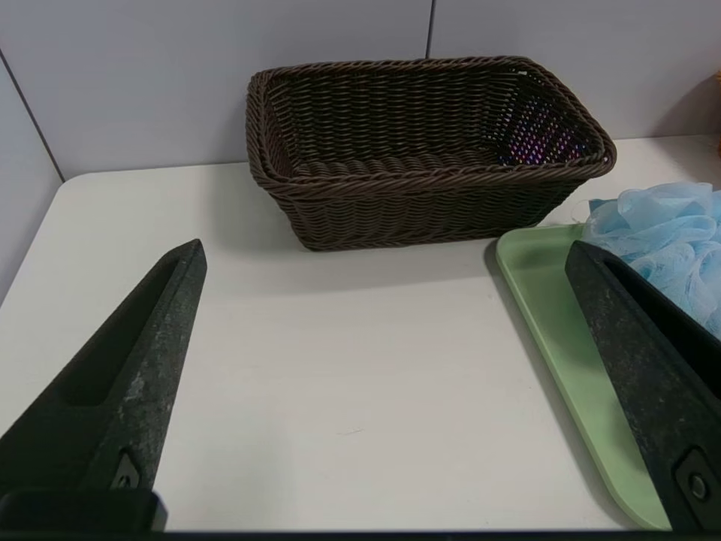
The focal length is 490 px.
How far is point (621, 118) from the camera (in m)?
0.569
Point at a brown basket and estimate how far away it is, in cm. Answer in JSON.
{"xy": [411, 151], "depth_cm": 54.6}
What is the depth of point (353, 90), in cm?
49.5
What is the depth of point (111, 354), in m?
0.082
